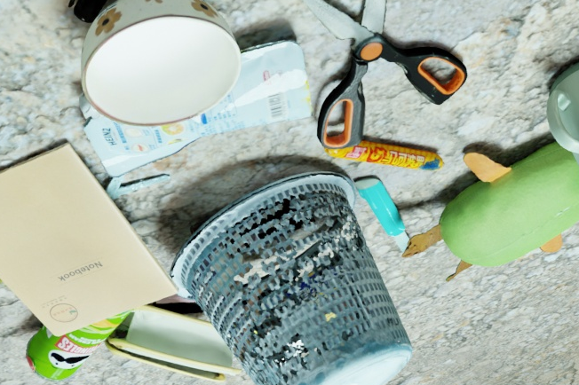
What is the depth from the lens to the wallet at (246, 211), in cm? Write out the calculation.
Opposite edges: (180, 254), (307, 186)
Physical size parallel to the image plane ≈ 15.9 cm
Size in the image = sqrt((307 - 180)^2 + (254 - 186)^2) = 144 px
Focal length ≈ 810 px
Depth = focal length * physical size / size in the image = 810 * 15.9 / 144 = 89.4 cm
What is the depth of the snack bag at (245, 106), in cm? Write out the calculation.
Opposite edges: (88, 140), (307, 75)
Physical size parallel to the image plane ≈ 19.1 cm
Size in the image = sqrt((307 - 88)^2 + (140 - 75)^2) = 228 px
Depth = focal length * physical size / size in the image = 810 * 19.1 / 228 = 67.9 cm
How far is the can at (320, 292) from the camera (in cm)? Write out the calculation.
Opposite edges: (278, 284), (372, 284)
Physical size parallel to the image plane ≈ 12.4 cm
Size in the image = 372 - 278 = 94 px
Depth = focal length * physical size / size in the image = 810 * 12.4 / 94 = 106.9 cm
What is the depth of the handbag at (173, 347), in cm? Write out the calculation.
Opposite edges: (111, 337), (241, 372)
Physical size parallel to the image plane ≈ 17.0 cm
Size in the image = sqrt((241 - 111)^2 + (372 - 337)^2) = 135 px
Depth = focal length * physical size / size in the image = 810 * 17.0 / 135 = 102.0 cm
